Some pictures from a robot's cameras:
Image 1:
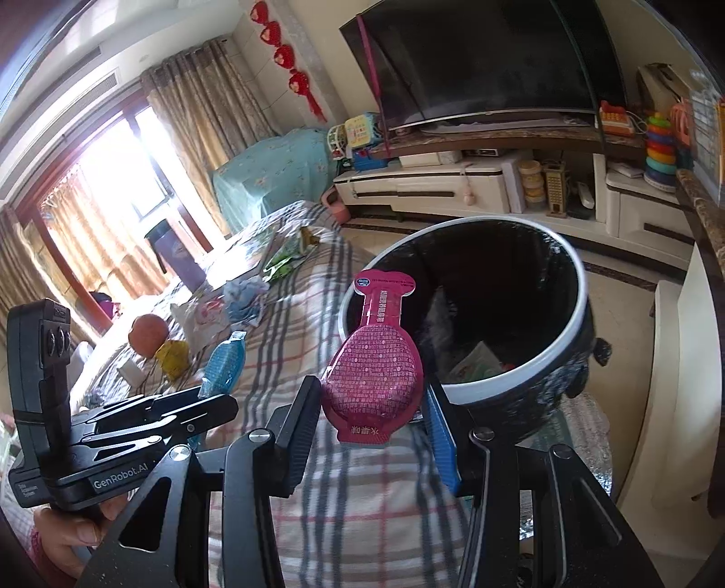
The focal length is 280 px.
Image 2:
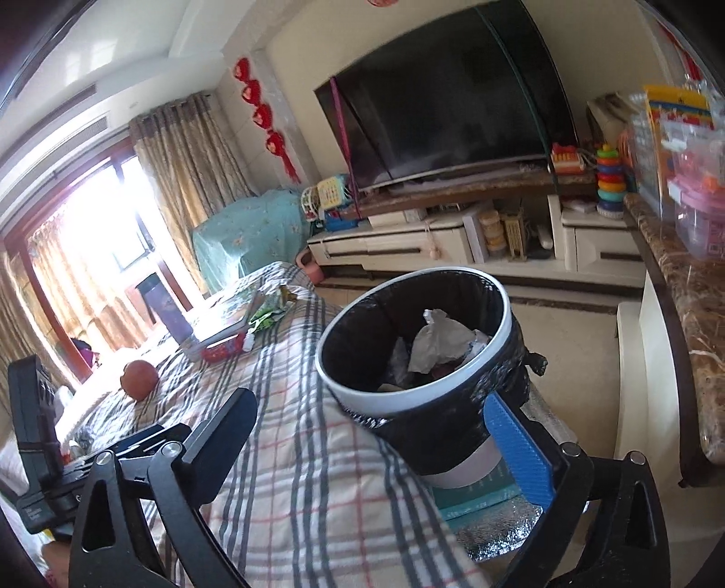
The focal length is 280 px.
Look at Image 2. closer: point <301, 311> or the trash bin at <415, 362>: the trash bin at <415, 362>
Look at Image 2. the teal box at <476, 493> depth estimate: 298 mm
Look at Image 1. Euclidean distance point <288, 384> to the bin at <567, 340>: 217 mm
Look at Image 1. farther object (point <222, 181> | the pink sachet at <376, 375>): point <222, 181>
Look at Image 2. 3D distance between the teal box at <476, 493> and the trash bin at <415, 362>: 210 mm
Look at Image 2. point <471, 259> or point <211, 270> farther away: point <211, 270>
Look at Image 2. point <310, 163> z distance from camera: 1852 mm
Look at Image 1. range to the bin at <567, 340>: 129 mm
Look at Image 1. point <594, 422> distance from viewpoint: 300 mm
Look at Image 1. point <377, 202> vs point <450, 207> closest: point <450, 207>
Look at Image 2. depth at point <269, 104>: 1577 mm
